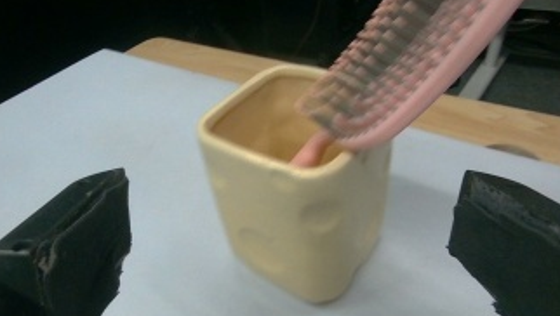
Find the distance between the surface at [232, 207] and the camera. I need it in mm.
That's 197 millimeters.
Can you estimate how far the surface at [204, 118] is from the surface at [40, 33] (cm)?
Approximately 110.8 centimeters.
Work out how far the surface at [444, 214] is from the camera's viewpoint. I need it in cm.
Its depth is about 26.9 centimeters.
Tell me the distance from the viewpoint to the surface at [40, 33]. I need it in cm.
The surface at [40, 33] sits about 102.8 centimeters away.
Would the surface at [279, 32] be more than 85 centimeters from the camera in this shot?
yes
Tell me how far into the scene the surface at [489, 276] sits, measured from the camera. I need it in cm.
8.2 centimeters from the camera.
